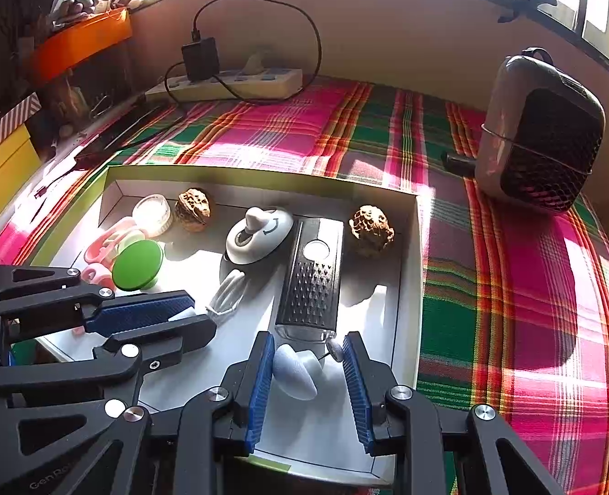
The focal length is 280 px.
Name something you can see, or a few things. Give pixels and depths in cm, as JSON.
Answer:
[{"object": "cloth", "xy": [513, 284], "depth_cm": 15.3}]

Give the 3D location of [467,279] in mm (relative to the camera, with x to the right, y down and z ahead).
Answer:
(104, 19, 157)

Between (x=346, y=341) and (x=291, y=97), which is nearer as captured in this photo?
(x=346, y=341)

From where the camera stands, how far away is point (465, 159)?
0.759 ft

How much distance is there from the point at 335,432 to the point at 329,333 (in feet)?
0.153

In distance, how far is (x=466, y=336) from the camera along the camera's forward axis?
0.134 m

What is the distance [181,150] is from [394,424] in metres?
0.288

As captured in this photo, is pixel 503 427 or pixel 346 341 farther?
pixel 346 341

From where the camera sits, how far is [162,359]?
99 millimetres

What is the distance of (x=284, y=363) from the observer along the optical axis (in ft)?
0.333

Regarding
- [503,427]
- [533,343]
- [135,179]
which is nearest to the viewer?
[503,427]

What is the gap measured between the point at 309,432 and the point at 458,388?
3.08 inches

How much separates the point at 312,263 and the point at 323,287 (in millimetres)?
15

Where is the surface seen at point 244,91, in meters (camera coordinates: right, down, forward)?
(-0.081, -0.214, 0.335)

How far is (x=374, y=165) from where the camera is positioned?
22.7cm

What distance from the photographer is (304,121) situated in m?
0.286

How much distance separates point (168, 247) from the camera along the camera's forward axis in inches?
6.92

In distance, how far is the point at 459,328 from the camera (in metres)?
0.137
